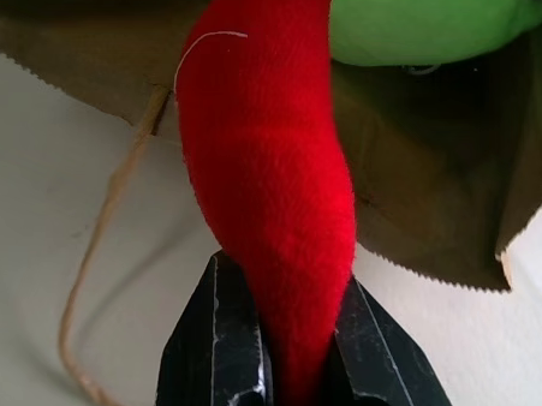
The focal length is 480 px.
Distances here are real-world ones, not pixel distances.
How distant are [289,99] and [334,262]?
31mm

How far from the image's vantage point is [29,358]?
5.30 inches

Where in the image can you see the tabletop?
(101, 257)

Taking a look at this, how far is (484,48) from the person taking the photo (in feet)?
0.574

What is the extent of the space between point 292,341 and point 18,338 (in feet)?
0.359

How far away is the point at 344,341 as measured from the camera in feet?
0.205

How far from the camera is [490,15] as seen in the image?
0.163 m

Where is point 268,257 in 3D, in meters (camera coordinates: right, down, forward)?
(0.000, 0.008, 0.066)

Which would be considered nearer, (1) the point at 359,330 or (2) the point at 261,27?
(1) the point at 359,330

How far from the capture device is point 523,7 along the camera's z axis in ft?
0.525

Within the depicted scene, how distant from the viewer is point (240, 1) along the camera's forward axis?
0.096 m

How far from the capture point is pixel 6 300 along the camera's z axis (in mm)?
138

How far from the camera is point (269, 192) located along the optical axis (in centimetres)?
7.0

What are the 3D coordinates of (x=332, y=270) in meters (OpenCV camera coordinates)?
(0.008, 0.009, 0.066)

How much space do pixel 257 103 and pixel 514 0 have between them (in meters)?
0.122

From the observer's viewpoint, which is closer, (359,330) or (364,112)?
(359,330)

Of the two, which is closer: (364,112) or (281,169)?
(281,169)

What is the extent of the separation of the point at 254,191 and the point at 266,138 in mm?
10
